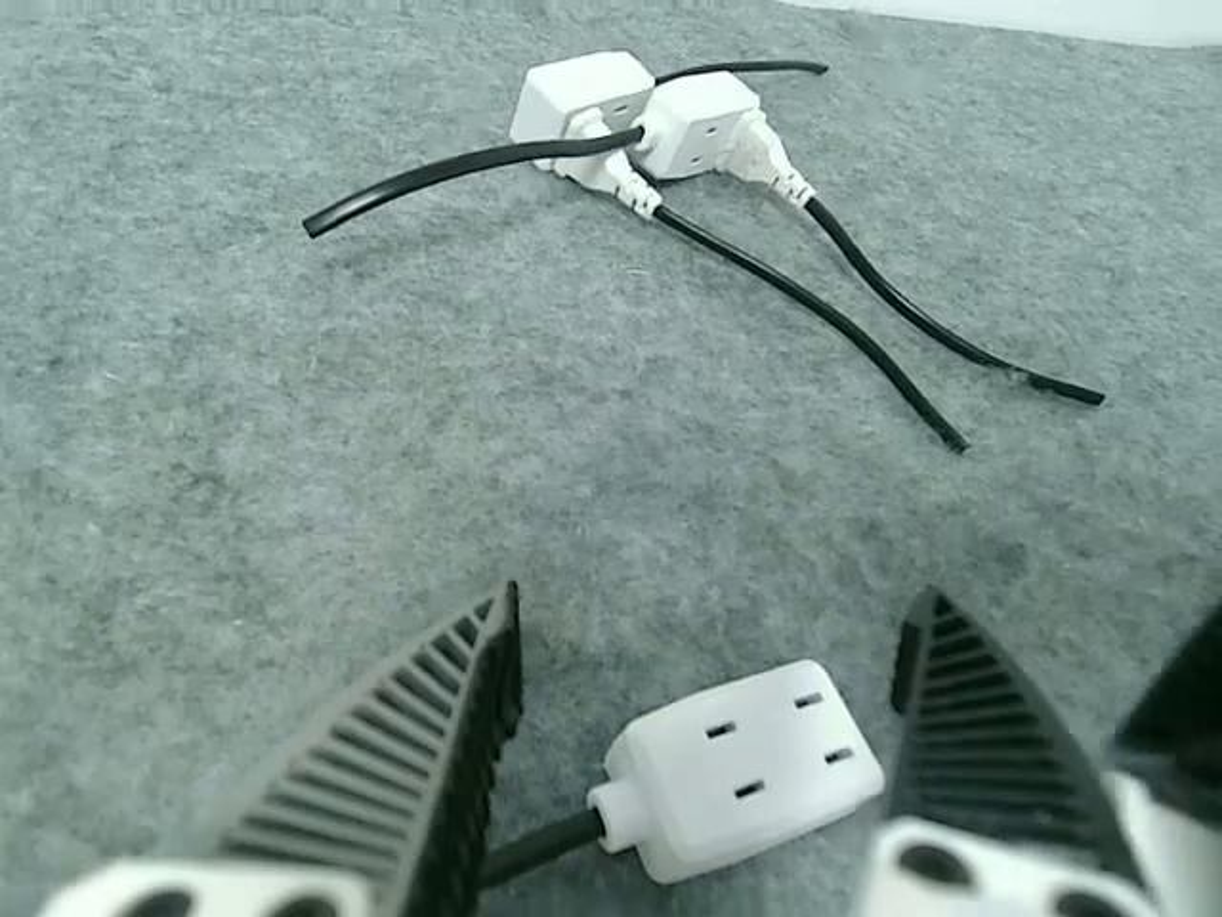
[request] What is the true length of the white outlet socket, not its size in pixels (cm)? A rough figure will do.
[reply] 6 cm
